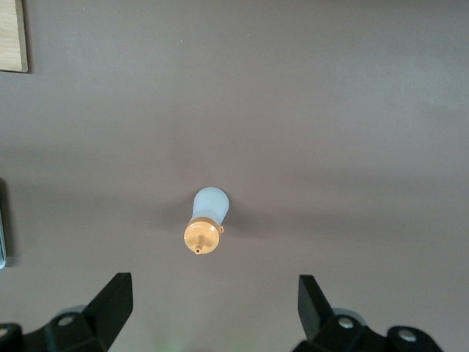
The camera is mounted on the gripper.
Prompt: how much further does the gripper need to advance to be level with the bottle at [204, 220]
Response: 0.261 meters

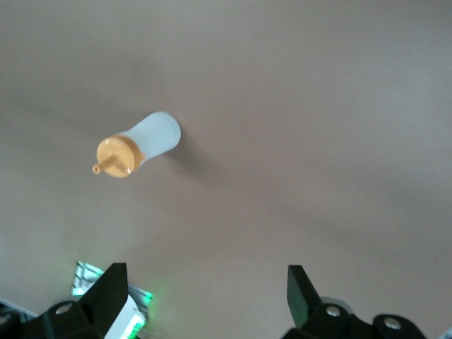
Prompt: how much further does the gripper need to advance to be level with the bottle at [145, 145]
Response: 0.223 meters

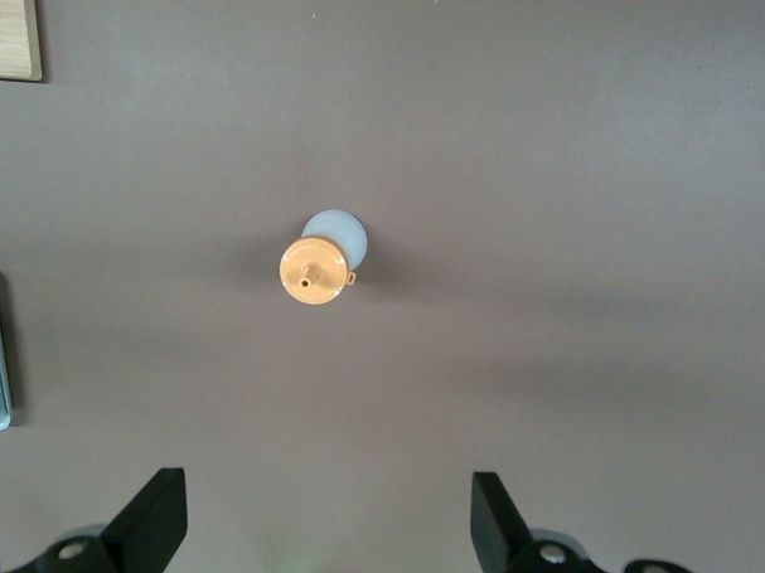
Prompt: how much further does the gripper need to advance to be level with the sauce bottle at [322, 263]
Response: 0.222 meters

